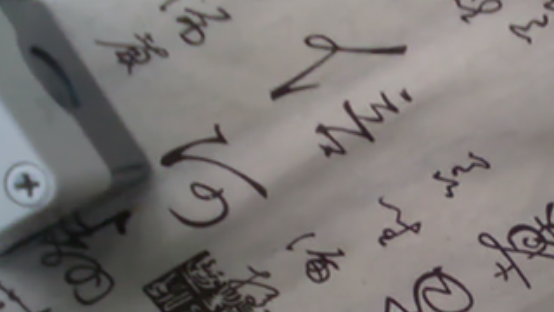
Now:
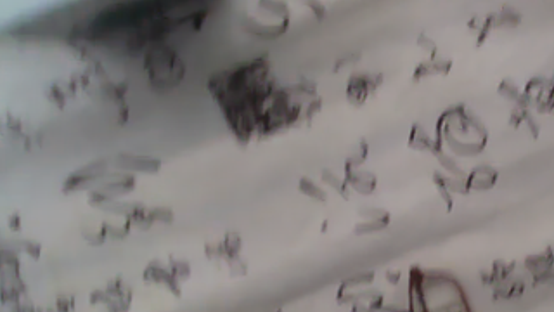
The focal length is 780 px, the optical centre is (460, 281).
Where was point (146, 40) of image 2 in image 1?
[63, 255]
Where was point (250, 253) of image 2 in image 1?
out of view
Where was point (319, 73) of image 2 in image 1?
[271, 257]
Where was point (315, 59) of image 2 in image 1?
[264, 243]
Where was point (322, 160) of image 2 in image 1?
out of view
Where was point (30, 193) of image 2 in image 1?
out of view
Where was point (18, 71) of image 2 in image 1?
out of view
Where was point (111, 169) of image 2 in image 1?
out of view
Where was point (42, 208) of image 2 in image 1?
out of view
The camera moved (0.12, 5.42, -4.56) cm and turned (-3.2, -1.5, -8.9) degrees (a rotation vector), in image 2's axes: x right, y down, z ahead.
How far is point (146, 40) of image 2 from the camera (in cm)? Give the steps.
Same point in image 1: (63, 255)
Lens distortion: small
Without the rotation = (63, 255) rotated by (3.2, 1.5, 8.9) degrees = (98, 153)
Disparity in y = 153 − 40 = 113 px
Pixels from centre = 153 − 281 = -128 px
Depth = (focal length × move down − pixels from centre × move ahead) ÷ disparity = (780 × 5.42 − (-128) × (-4.56)) ÷ 113 = (4227.6 − 583.68) ÷ 113 = 3643.92 ÷ 113 = 32.2 cm
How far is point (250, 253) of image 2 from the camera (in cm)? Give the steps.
Same point in image 1: out of view, so can't triangulate
Depth by eye ≈ 35.9 cm
